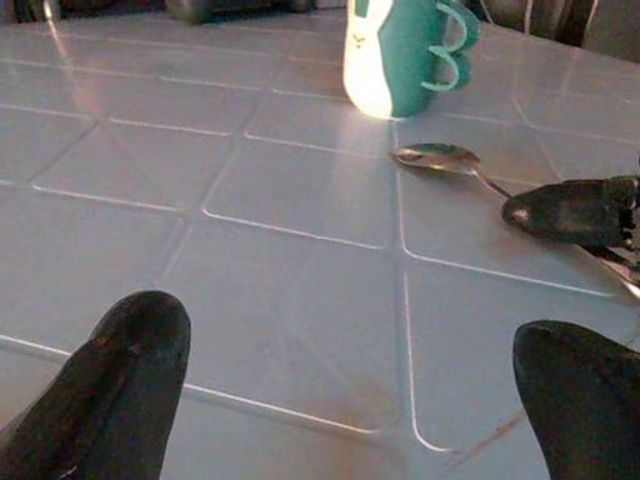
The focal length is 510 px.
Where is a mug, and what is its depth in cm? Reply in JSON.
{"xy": [396, 49], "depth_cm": 34.3}
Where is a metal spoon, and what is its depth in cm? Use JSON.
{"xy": [430, 155], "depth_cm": 31.3}
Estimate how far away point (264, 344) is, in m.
0.19
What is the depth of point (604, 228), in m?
0.22
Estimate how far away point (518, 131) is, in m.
0.37
